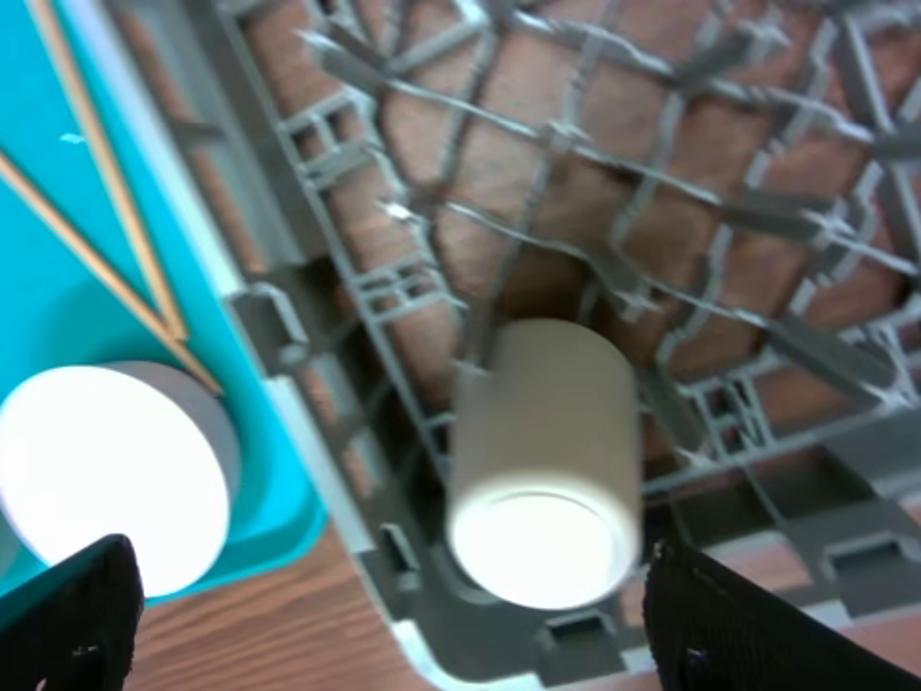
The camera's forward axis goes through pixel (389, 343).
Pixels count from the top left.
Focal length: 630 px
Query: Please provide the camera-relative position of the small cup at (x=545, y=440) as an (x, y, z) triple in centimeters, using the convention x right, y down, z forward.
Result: (4.7, 3.0, 18.8)
